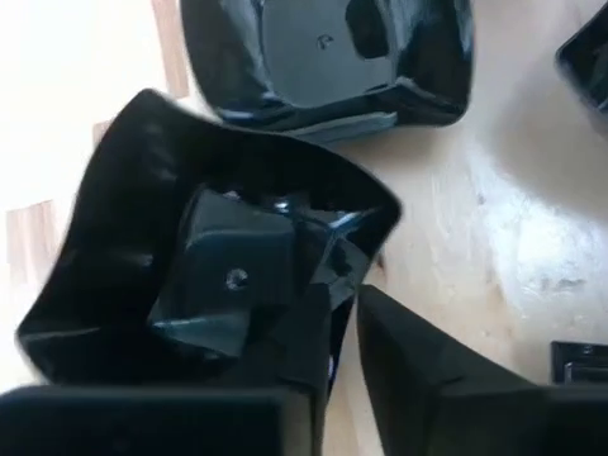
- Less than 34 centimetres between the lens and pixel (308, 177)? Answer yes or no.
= yes
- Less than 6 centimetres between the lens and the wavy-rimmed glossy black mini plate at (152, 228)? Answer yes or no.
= no
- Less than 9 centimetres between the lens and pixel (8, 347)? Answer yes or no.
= no
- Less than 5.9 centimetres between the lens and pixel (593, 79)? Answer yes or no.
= no
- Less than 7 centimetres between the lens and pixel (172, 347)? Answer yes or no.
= no
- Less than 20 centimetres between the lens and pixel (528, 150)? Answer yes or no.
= yes
